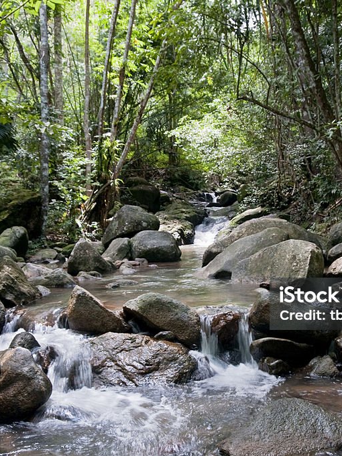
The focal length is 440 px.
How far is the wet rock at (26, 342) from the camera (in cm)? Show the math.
Edge pixels: (11, 342), (40, 346)
Physical size ~ 33.7 cm
Size in the image = sqrt((40 - 11)**2 + (346 - 342)**2) = 29 px
Distance = focal length * physical size / size in the image = 440 * 33.7 / 29 = 511.3 cm
